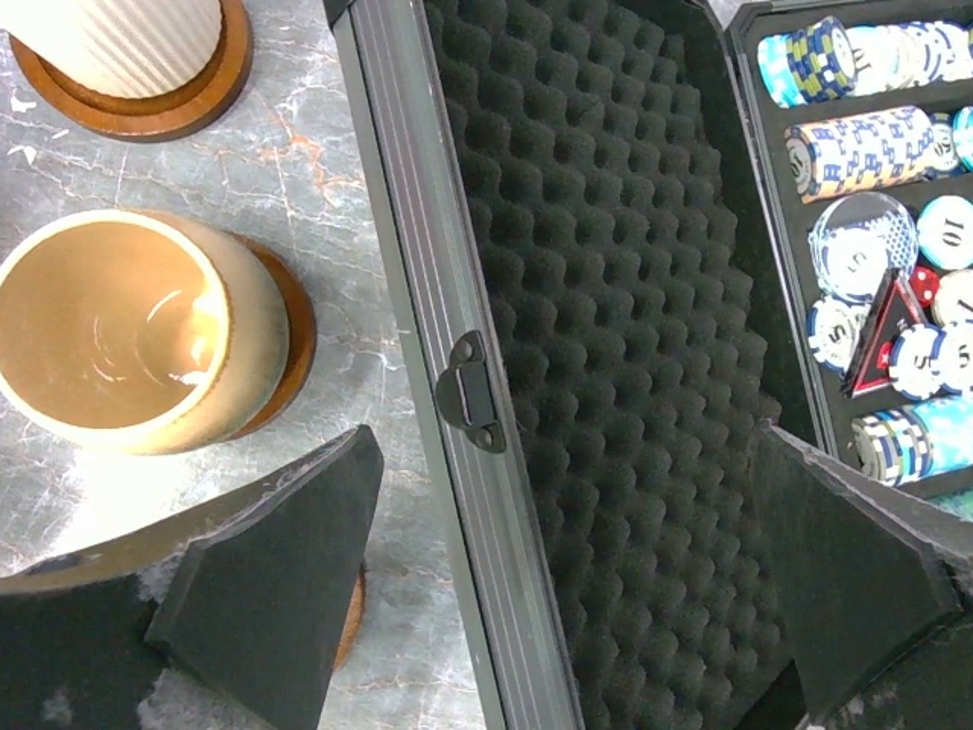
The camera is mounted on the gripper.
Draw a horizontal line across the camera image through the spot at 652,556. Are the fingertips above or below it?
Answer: Above
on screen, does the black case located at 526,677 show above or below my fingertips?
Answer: Below
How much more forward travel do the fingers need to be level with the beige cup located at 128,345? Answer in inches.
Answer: 4.5
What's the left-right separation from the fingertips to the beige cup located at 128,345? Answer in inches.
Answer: 7.9 left
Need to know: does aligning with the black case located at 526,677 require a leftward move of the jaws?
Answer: Yes
